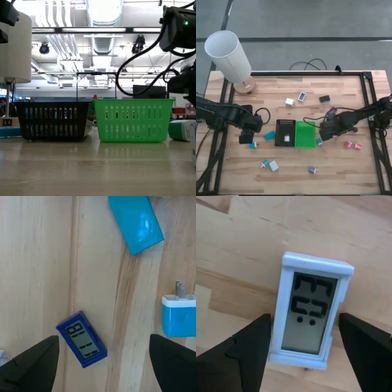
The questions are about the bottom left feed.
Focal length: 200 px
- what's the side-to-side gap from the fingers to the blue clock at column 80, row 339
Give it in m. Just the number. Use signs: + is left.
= +0.018
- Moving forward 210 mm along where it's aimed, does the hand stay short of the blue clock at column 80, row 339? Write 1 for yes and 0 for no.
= 0
